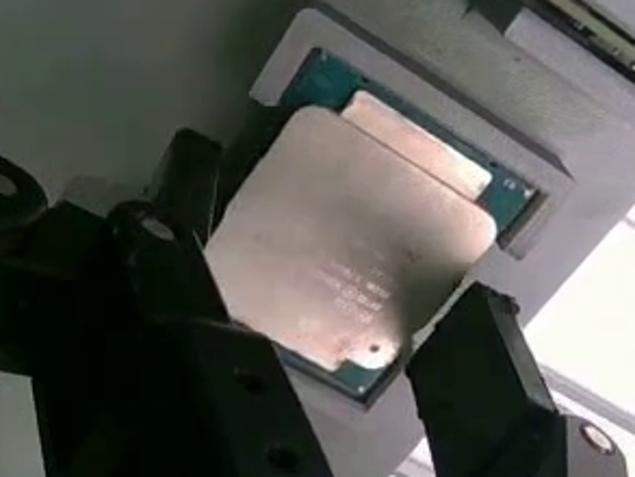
the depth at the spot at pixel 352,328? -> about 16.1 centimeters
Tell me if the spot at pixel 269,18 is nearer to the camera than 6.6 centimeters. -> no
At what distance from the camera does the spot at pixel 462,209 appear? -> about 15.1 centimeters
Quick one: depth of the spot at pixel 506,410? -> about 12.6 centimeters
